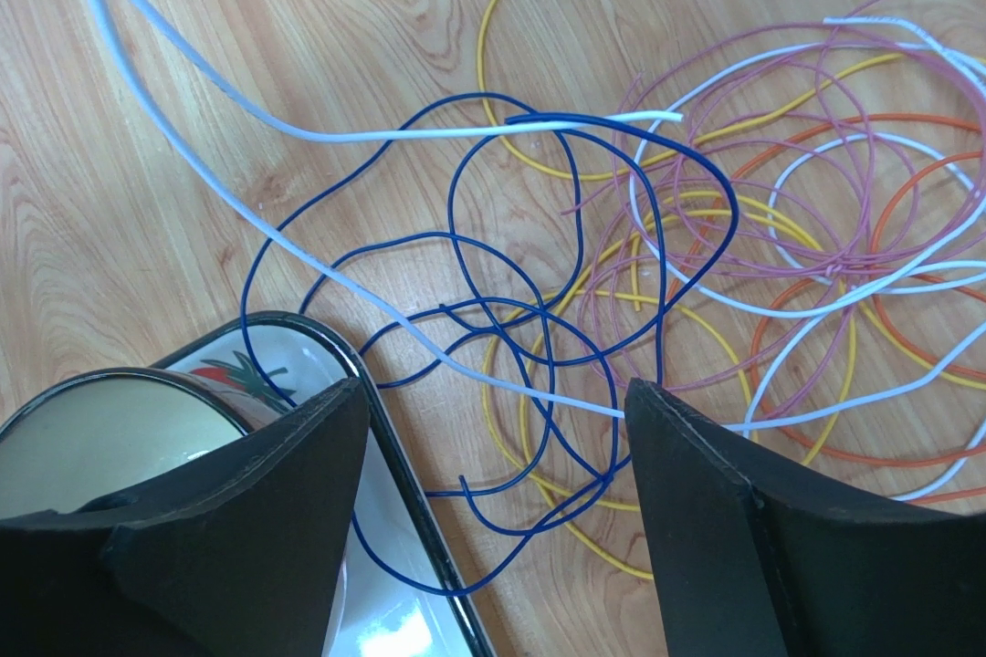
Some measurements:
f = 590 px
Question: Determine how far the end effector tips are from the tray @ 400,621. (in cm) Reply in plain English.
Answer: Distance from the fingertips to the tray @ 400,621: 12.5 cm.

